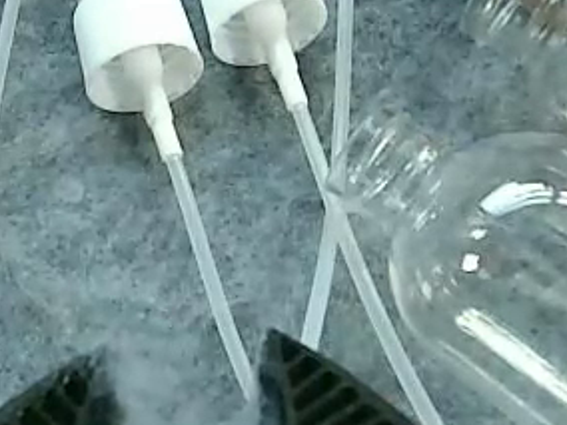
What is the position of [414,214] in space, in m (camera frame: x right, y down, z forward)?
(0.023, 0.000, 0.168)

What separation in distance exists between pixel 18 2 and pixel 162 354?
0.080 metres

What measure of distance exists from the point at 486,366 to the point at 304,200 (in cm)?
4.3

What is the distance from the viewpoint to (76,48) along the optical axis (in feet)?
0.591

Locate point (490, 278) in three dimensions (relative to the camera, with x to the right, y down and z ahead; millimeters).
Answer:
(36, 12, 165)

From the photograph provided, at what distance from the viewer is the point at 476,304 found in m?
0.163

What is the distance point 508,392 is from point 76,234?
8.1cm

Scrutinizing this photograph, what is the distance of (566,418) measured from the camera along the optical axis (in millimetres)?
157

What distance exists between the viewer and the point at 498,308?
0.163m

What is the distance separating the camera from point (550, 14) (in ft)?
0.579

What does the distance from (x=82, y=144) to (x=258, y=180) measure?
35 millimetres

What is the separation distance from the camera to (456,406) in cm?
15.7

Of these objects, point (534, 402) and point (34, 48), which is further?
point (34, 48)

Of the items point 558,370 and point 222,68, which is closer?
point 558,370

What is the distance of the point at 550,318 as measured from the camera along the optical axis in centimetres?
16.3

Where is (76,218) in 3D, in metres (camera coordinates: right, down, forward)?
(-0.039, 0.001, 0.168)

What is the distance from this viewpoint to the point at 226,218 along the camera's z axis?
0.554 ft

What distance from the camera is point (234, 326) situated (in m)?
0.162

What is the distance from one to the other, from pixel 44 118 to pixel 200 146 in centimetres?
3.2

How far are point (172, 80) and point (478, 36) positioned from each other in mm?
60
